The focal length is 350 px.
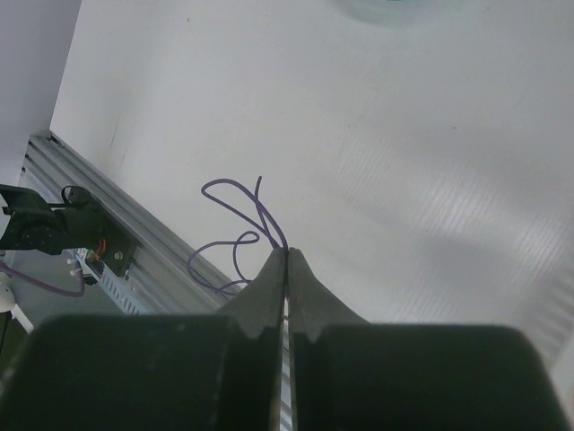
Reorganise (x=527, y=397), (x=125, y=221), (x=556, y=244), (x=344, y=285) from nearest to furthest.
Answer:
(x=527, y=397), (x=556, y=244), (x=344, y=285), (x=125, y=221)

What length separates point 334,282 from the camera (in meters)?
0.365

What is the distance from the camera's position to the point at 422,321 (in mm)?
320

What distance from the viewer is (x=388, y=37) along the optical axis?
33.7 cm

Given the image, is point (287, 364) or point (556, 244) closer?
point (287, 364)

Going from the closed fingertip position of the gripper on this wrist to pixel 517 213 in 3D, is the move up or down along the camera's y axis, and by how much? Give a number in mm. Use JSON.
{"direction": "up", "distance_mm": 23}

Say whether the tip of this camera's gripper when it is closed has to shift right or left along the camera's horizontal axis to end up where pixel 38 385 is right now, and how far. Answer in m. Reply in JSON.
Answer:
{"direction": "left", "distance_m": 0.020}

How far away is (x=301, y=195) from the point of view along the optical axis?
38.5cm

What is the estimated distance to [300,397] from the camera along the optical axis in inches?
2.48

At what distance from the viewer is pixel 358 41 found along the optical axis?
1.157ft

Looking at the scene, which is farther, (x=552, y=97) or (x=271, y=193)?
(x=271, y=193)

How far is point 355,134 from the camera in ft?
1.160

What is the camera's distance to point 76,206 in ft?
1.936

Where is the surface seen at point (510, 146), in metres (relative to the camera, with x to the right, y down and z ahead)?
(0.183, -0.060, 0.285)

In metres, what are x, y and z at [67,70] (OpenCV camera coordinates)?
(-0.411, -0.279, 0.646)

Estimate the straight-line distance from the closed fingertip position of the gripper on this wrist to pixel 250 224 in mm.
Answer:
276

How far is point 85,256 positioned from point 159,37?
385 mm

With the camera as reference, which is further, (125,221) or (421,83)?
(125,221)

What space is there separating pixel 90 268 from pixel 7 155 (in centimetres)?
32.7

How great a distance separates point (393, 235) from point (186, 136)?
30.8 centimetres

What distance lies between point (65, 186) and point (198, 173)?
0.971ft

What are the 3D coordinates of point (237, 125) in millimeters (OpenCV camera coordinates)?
(-63, -117, 433)

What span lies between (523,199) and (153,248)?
45.8 centimetres

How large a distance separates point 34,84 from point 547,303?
2.874 feet

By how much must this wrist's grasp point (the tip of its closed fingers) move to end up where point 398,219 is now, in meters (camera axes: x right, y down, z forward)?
(0.106, -0.018, 0.182)

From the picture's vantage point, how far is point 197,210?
468 millimetres

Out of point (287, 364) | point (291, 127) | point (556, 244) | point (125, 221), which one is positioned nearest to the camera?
point (287, 364)
